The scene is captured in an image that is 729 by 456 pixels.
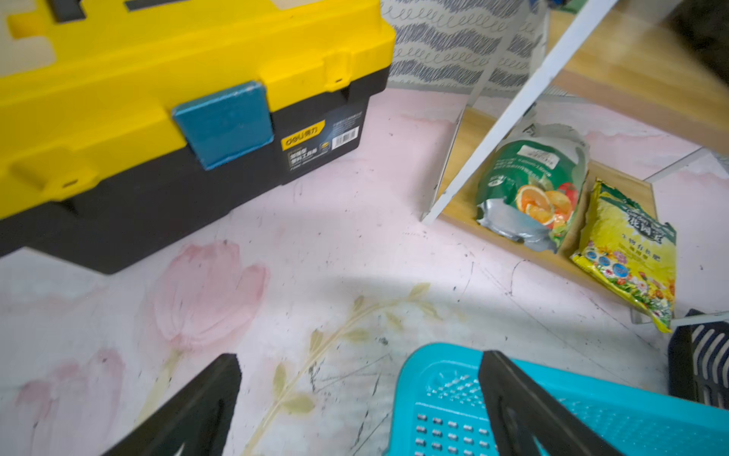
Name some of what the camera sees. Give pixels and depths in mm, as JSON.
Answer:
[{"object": "green bag", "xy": [532, 189], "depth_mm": 266}, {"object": "yellow bag", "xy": [627, 252], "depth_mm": 288}]

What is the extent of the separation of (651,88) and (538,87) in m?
0.065

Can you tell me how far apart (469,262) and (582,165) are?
161 millimetres

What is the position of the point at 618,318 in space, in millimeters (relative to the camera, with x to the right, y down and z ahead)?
(320, 111, 315)

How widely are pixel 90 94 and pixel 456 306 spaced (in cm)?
34.6

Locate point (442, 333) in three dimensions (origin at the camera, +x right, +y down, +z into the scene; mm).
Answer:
(91, 115, 281)

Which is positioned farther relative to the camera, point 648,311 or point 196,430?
point 648,311

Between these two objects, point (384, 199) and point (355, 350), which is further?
point (384, 199)

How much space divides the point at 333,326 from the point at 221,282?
127 millimetres

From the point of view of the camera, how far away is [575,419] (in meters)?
0.063

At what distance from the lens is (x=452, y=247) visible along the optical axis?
33.1 cm

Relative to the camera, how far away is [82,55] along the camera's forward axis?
5.98 inches

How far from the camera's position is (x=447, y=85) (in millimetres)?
503

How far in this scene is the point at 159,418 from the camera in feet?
0.214

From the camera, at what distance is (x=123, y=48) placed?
158 mm

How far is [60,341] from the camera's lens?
0.771ft

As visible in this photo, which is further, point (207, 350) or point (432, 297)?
point (432, 297)

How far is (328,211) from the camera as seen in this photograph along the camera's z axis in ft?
1.084
